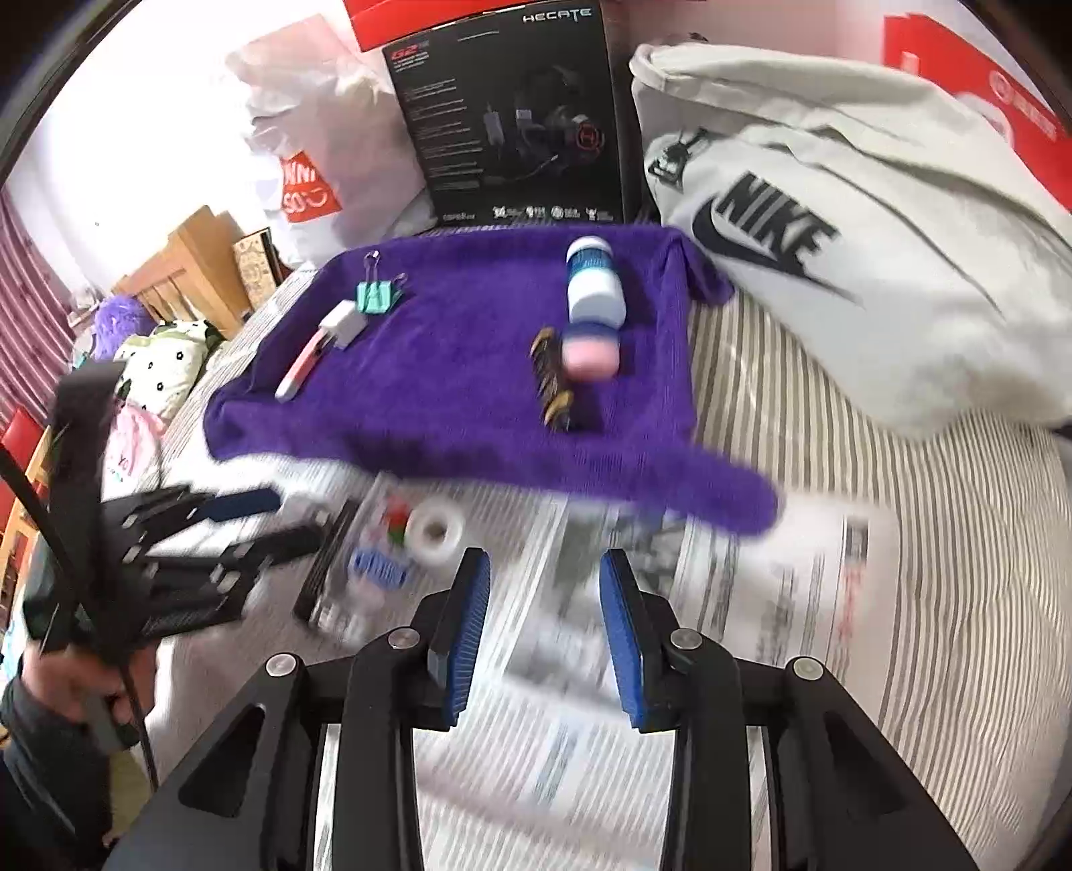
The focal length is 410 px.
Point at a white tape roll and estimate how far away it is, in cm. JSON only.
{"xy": [437, 537], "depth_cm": 18.3}
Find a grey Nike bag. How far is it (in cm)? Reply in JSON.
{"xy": [854, 197], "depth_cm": 14.1}
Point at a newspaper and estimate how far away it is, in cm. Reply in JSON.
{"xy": [541, 778], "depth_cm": 13.4}
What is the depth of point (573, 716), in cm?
15.0
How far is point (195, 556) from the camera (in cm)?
13.1
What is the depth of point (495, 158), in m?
0.32
